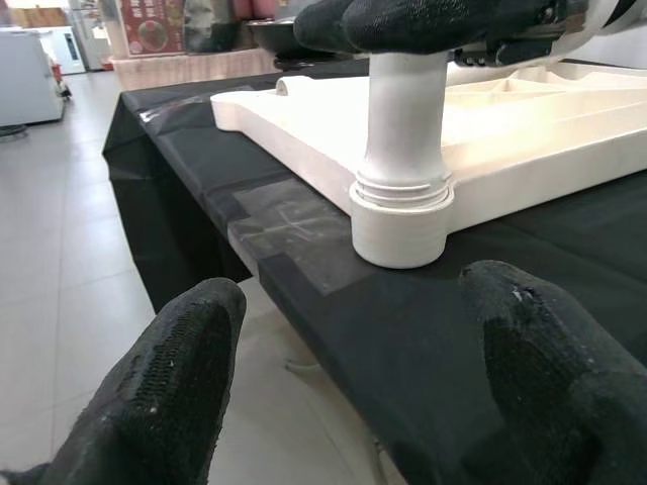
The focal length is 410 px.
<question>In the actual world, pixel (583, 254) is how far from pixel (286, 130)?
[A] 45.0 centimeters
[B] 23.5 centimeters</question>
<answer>[B]</answer>
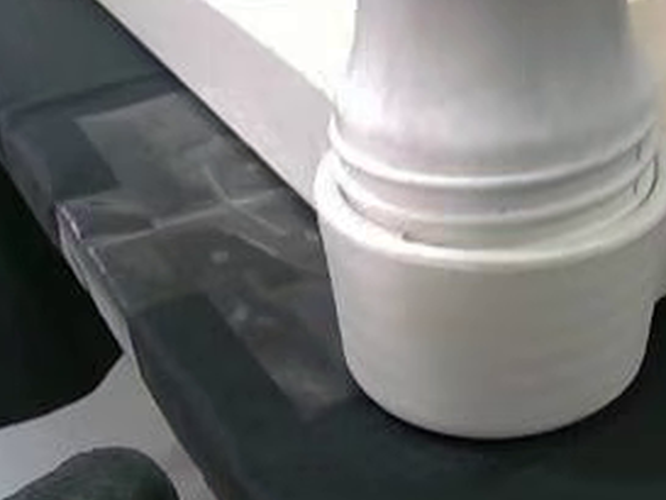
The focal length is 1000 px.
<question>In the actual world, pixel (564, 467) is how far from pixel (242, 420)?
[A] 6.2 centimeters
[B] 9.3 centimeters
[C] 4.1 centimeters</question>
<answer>[A]</answer>
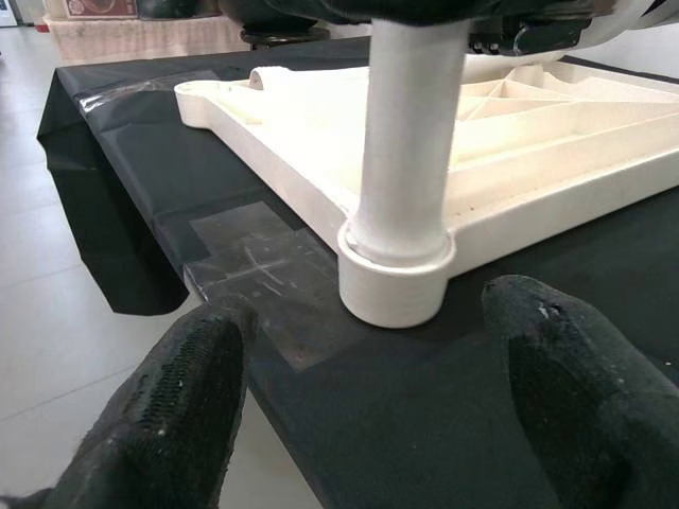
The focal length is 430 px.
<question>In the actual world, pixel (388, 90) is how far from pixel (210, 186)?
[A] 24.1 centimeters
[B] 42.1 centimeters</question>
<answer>[A]</answer>
